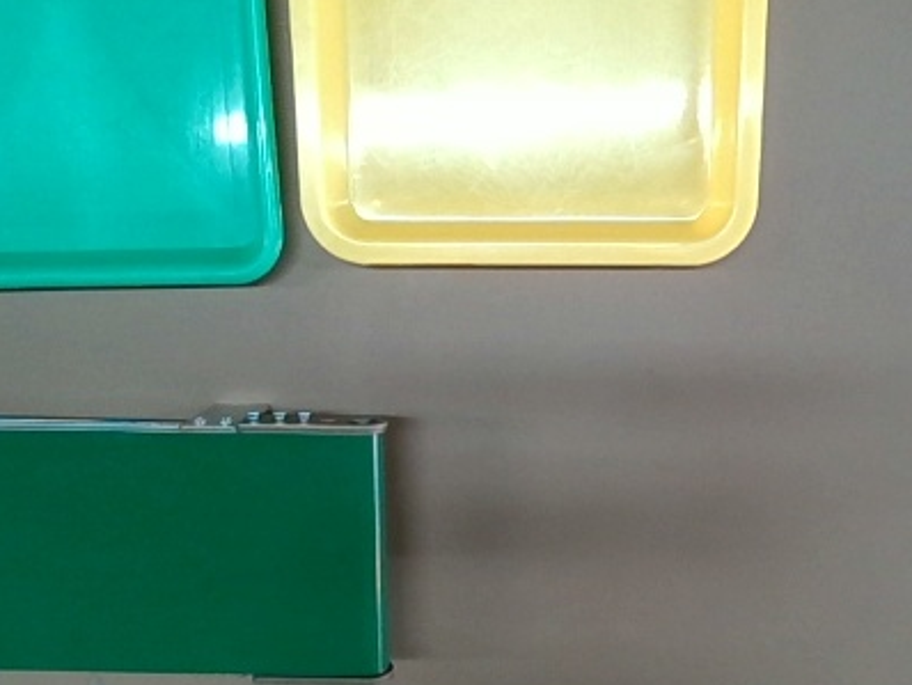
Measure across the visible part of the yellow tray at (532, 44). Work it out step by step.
Physical size: about 26.2 cm
Opposite edges: (296, 68), (761, 68)
Size in the image = 761 - 296 = 465 px
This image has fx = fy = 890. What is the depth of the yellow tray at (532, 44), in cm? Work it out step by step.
Distance from the camera = focal length * physical size / size in the image = 890 * 26.2 / 465 = 50.1 cm
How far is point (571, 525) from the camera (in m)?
0.582
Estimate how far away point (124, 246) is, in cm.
54.3
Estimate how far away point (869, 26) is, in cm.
51.6
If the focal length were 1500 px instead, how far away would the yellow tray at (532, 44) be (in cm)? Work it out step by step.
Distance from the camera = focal length * physical size / size in the image = 1500 * 26.2 / 465 = 84.5 cm
